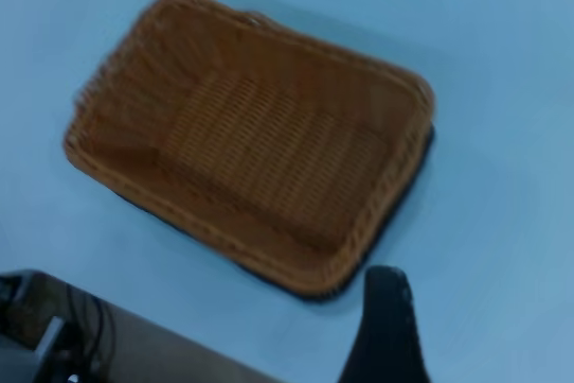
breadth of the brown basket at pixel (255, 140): 7.8 in
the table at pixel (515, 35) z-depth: 26.5 in
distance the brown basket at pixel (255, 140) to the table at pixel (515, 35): 11.4 in
